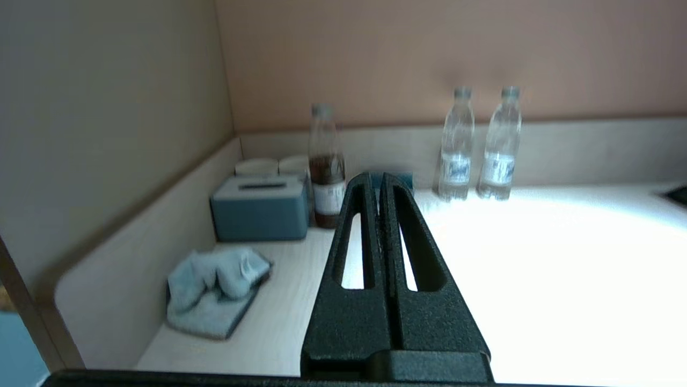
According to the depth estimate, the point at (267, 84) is 724 mm from the camera.
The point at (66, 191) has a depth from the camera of 327 mm.
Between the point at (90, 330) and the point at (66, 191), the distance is 134 mm.
